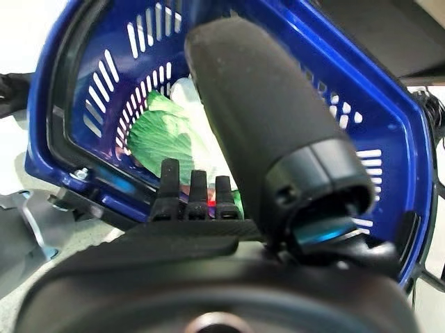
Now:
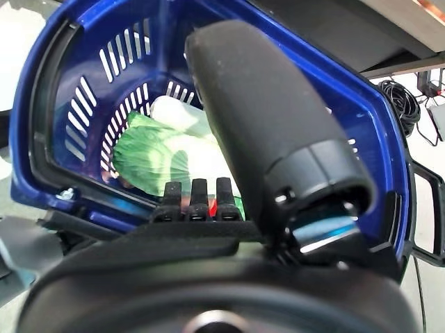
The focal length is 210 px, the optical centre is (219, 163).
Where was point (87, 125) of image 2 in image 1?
[107, 100]
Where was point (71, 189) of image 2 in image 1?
[85, 169]
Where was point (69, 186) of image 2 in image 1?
[84, 166]
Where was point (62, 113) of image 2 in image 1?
[84, 86]
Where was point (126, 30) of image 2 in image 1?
[158, 3]
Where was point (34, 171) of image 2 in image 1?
[50, 147]
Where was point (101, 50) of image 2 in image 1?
[130, 23]
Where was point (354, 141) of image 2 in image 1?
[380, 152]
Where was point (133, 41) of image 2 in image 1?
[164, 16]
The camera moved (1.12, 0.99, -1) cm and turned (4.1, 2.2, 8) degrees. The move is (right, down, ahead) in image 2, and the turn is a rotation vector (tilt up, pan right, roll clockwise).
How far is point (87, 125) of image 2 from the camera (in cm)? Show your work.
Same point in image 1: (107, 100)
Lens distortion: small
Corrected for the turn = (107, 100) rotated by (-4.1, -2.2, -8) degrees = (92, 132)
Shift in y = 132 - 125 = 7 px, too small to triangulate
Estimated depth ~ 27.1 cm
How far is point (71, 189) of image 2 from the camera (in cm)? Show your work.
Same point in image 1: (85, 169)
Lens distortion: small
Corrected for the turn = (85, 169) rotated by (-4.1, -2.2, -8) degrees = (76, 204)
Shift in y = 204 - 189 = 15 px
Pixels from centre = 204 - 163 = 41 px
Depth = (focal length * move down - pixels from centre * move ahead) / shift = (210 * 0.99 - 41 * (-1)) / 15 = (207.9 - (-41)) / 15 = 248.9 / 15 = 16.6 cm
